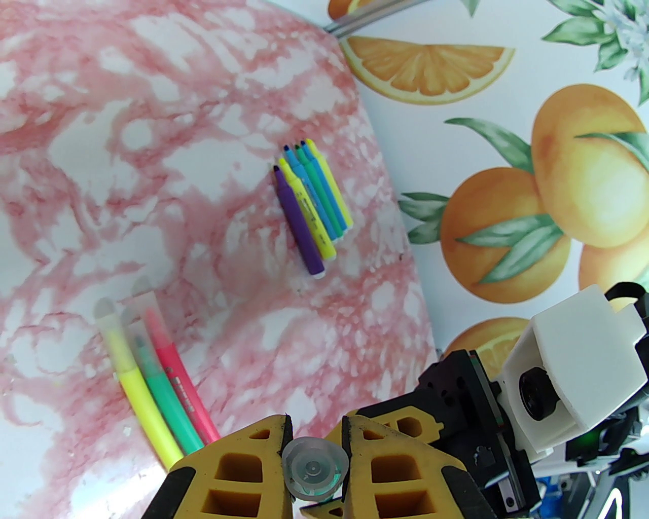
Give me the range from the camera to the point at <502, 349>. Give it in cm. The depth is 63.2 centimeters.
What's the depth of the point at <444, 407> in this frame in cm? It's roughly 13.4 centimeters from the lens.
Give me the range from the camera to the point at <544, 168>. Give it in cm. The depth is 49.4 centimeters.
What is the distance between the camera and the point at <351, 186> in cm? It's 47.7 centimeters away.
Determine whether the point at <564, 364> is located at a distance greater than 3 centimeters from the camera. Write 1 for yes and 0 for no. 1
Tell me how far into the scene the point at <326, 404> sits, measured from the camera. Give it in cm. 33.8 centimeters.
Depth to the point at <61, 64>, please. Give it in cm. Its depth is about 15.7 centimeters.
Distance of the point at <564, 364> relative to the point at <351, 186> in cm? Somewhere around 42.9 centimeters.
